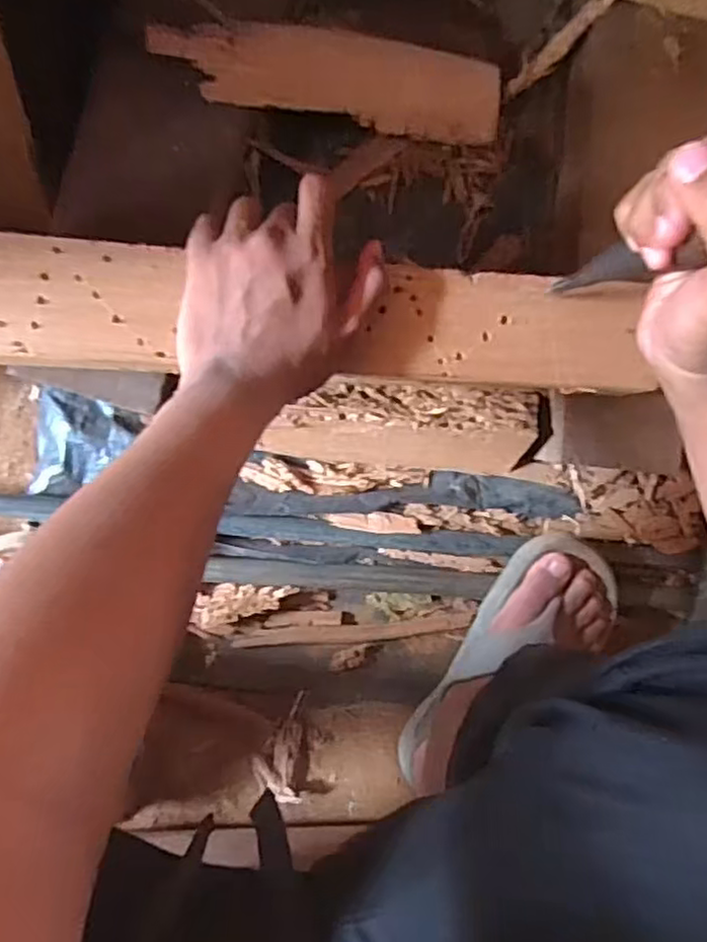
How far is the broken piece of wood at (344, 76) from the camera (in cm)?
55.3
